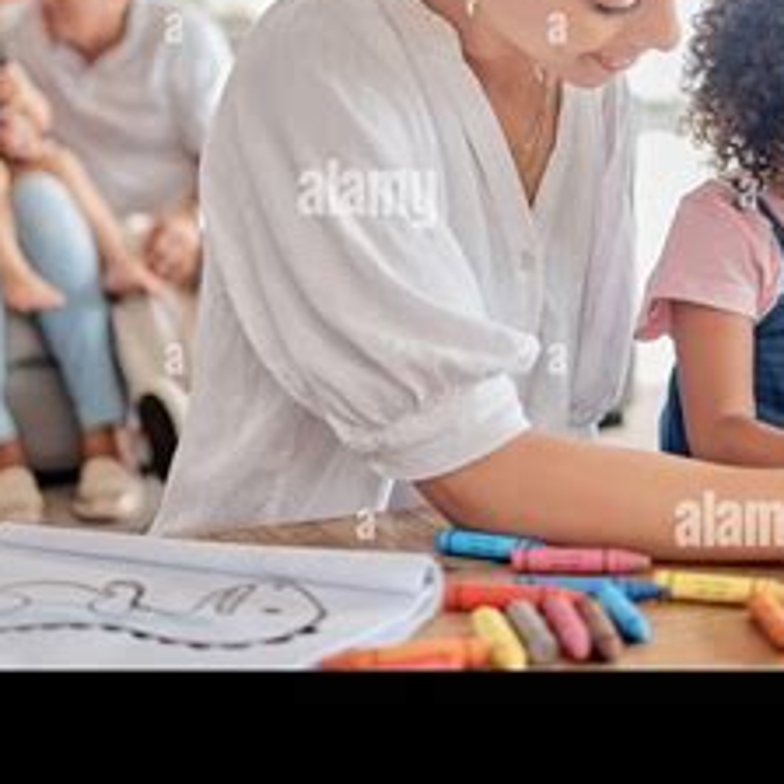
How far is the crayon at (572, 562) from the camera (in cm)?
61.9
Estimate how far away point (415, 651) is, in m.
0.531
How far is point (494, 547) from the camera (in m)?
0.637
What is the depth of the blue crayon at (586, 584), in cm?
59.8
